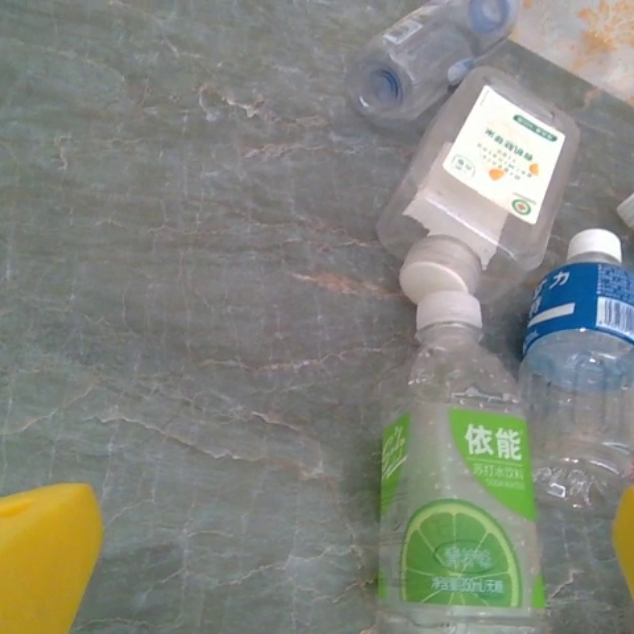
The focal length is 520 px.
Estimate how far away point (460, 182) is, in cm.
27.5
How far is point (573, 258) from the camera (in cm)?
30.2
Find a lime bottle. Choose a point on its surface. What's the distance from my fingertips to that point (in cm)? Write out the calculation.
Where the fingertips would meet: pixel (356, 510), depth ≈ 9.4 cm
Lime bottle: pixel (460, 560), depth ≈ 18.5 cm
Ahead = object depth - fingertip depth = 18.5 - 9.4 = 9.1 cm
Right of the fingertips ≈ 3.8 cm
Down from the fingertips ≈ 5.2 cm
Distance = sqrt(ahead^2 + right^2 + down^2) = sqrt(9.1^2 + 3.8^2 + 5.2^2) = 11.1 cm
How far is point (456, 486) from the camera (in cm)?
19.7
